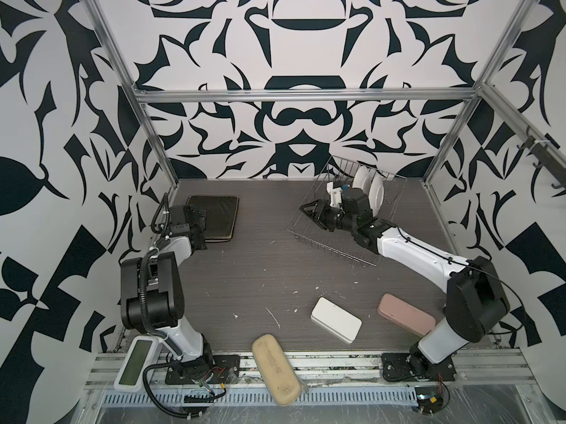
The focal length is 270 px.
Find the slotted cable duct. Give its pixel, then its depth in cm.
(400, 394), 71.9 cm
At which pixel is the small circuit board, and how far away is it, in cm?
(430, 399), 71.3 cm
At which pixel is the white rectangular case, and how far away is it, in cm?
(340, 323), 79.2 cm
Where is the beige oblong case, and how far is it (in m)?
(281, 377), 0.707 m
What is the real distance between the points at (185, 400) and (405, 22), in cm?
125.0
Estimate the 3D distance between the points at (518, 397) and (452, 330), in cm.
47.2
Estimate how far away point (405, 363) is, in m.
0.757
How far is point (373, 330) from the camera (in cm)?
82.6
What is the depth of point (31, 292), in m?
0.579
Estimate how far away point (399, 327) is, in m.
0.830
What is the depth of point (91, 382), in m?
0.745
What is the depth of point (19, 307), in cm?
55.4
